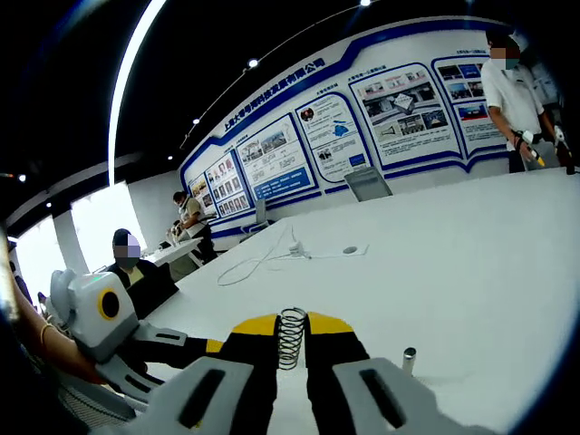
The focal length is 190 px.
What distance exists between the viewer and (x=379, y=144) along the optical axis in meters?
1.796

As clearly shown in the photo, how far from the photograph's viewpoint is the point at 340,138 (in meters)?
2.004

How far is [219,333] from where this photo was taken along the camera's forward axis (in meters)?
0.312

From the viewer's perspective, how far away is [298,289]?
1.307ft

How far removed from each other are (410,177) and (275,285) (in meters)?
1.954

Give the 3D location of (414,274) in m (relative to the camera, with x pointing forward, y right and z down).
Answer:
(0.290, 0.222, 0.091)

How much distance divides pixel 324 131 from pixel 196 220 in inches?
82.40

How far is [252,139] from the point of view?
8.740ft

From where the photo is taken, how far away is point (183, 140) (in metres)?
3.542

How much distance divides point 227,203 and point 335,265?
11.210ft

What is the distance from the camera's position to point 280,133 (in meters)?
2.388

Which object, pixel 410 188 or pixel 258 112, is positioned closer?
pixel 410 188

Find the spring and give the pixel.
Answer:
[290,338]

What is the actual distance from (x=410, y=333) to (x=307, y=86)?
2533 mm

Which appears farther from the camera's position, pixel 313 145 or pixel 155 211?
pixel 155 211

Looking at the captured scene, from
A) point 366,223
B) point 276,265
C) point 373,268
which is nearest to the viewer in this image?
point 373,268

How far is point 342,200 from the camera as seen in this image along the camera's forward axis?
7.595 feet

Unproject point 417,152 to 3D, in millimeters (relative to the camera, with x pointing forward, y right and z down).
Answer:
(1598, 1304, -756)
